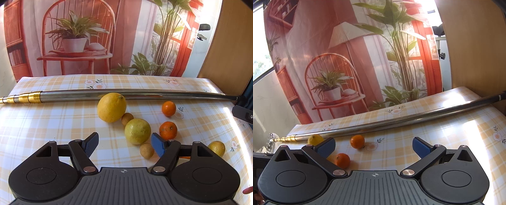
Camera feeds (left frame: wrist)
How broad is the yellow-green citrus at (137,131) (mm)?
47
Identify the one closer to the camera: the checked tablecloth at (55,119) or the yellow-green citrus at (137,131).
yellow-green citrus
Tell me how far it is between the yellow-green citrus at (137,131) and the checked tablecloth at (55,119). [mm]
176
